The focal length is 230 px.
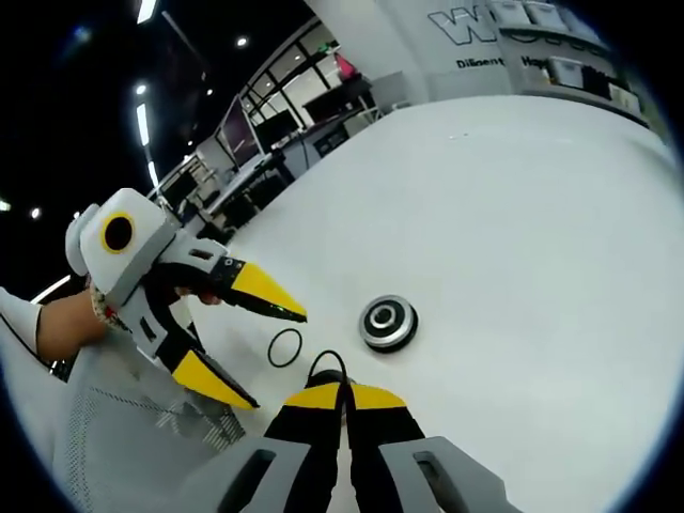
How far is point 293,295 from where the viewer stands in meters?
0.26

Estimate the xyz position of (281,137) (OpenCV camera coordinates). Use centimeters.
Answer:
(-75.2, -159.8, 227.7)

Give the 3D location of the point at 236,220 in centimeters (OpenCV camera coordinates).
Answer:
(-178.1, -83.8, 336.4)

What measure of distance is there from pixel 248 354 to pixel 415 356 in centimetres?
18.4

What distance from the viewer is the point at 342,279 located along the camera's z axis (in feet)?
0.79

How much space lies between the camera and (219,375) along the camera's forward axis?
100 millimetres

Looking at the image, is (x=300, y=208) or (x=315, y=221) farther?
(x=300, y=208)

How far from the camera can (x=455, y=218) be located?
22.1cm

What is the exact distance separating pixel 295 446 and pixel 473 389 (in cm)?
11.6

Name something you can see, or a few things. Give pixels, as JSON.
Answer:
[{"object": "loose black ring", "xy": [285, 346]}, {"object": "thin black rubber ring", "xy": [326, 364]}]

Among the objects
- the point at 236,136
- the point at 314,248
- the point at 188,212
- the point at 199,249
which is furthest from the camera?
the point at 188,212

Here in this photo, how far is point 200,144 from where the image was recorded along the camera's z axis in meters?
3.89

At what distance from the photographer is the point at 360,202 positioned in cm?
34.3

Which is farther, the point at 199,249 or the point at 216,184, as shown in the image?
the point at 216,184

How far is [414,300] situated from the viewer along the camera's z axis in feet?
0.59

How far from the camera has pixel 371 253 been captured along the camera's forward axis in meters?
0.25

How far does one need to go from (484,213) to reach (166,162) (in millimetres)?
5745

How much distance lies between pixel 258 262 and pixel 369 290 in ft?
0.79
